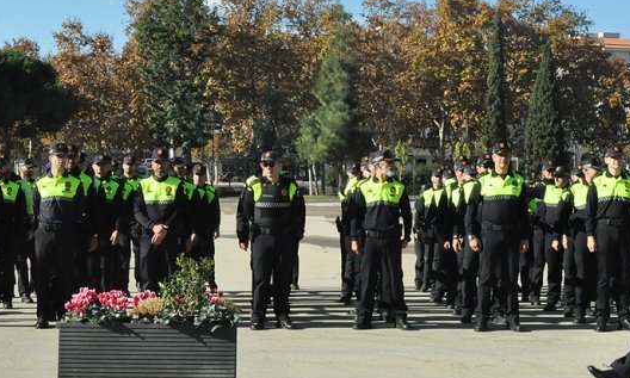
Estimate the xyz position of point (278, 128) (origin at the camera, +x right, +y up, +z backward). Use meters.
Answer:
(-2.41, 4.05, -75.49)

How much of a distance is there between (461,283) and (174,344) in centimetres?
696

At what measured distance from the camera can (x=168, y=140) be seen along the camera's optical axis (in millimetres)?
68208

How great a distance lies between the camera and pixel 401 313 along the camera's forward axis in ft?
42.5

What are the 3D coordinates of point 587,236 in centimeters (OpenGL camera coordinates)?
(321, -56, -1319)

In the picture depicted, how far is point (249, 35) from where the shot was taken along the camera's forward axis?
6699 centimetres

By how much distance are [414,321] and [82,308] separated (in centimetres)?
692

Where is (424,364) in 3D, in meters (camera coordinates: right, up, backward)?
(0.99, -1.59, -10.25)

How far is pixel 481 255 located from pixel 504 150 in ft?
4.00

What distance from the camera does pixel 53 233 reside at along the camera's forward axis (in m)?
12.6

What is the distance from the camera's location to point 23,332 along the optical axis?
12.4m

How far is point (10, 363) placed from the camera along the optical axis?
10155 millimetres

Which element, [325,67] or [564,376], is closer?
[564,376]

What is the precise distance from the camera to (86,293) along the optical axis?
754 cm

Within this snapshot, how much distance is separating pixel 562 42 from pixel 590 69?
385 centimetres

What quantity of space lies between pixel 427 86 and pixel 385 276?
54.1 m

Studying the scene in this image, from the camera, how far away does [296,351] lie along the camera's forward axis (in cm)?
1100

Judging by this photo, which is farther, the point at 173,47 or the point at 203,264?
the point at 173,47

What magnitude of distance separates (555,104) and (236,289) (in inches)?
2043

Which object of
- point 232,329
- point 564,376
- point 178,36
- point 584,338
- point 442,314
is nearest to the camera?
point 232,329

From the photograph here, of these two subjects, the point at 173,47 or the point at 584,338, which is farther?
the point at 173,47

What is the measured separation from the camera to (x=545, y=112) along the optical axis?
6613cm

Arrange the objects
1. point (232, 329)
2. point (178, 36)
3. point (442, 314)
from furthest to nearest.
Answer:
point (178, 36) → point (442, 314) → point (232, 329)
